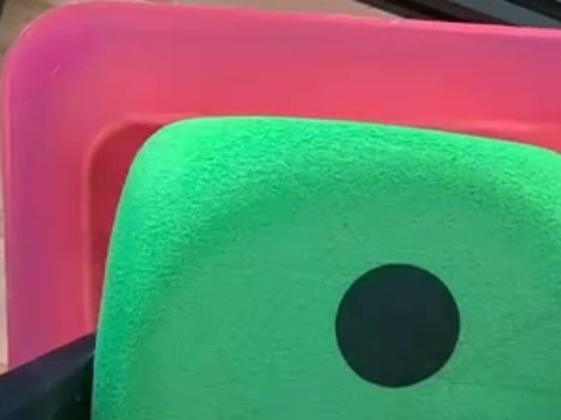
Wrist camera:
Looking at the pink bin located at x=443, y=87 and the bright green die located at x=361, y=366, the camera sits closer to the bright green die.
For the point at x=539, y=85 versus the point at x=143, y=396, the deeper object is the point at x=539, y=85.
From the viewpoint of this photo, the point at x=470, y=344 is 81 mm away.
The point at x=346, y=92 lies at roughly 182 mm from the camera.
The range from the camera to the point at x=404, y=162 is 80 mm.
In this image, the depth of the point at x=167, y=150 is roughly 83 mm.
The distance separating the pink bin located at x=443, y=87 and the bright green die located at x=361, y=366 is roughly 124 mm.
